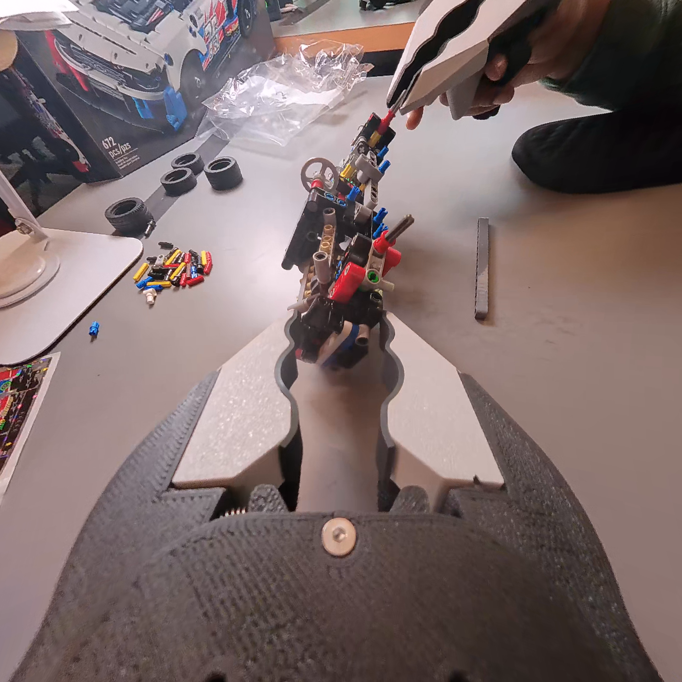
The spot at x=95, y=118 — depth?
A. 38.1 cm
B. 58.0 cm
A
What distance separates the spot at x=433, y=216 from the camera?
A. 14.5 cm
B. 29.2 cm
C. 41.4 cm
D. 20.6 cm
B
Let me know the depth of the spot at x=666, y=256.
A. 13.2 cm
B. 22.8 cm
B
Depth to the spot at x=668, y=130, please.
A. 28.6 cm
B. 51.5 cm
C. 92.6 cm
A
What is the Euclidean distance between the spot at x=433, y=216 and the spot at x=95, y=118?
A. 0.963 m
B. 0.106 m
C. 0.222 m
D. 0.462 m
D
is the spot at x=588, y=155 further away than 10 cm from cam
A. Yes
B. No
A
